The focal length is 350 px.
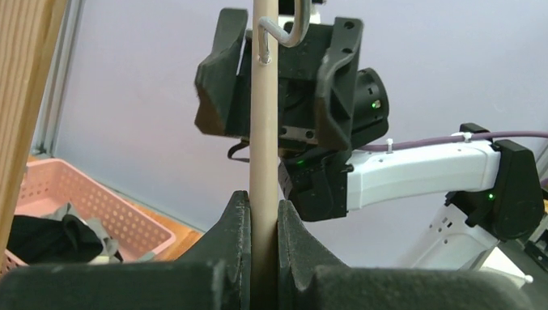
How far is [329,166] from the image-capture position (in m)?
0.346

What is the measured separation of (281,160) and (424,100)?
45.3 centimetres

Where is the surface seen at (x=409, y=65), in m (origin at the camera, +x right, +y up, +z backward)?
(0.262, 0.174, -0.680)

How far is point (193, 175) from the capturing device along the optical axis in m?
0.830

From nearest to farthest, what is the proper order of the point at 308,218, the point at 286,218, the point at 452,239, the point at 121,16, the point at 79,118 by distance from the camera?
1. the point at 286,218
2. the point at 308,218
3. the point at 452,239
4. the point at 121,16
5. the point at 79,118

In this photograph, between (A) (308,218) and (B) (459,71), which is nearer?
(A) (308,218)

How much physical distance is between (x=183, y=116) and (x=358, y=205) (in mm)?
536

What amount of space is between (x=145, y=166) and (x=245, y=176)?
249 millimetres

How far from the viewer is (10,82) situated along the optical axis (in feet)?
0.904

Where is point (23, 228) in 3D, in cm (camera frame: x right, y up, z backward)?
(-34.6, -10.2, -47.1)

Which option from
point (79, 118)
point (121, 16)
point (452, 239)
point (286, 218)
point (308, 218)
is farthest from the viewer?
point (79, 118)

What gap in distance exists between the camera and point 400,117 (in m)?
0.709

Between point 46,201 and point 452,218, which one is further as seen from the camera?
point 46,201

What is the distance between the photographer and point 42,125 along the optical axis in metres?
0.822

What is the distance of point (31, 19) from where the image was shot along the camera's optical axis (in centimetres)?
25.8

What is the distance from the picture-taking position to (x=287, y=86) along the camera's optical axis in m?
0.263

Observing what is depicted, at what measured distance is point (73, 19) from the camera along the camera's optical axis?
75.4 centimetres

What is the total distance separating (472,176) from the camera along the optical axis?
1.268 feet

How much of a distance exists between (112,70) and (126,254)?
1.382 ft

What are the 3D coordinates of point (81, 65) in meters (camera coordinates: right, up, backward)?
(-0.442, 0.204, -0.796)

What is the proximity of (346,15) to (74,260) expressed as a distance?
2.033ft

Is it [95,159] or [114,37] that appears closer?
[114,37]

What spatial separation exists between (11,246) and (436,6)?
2.572 ft
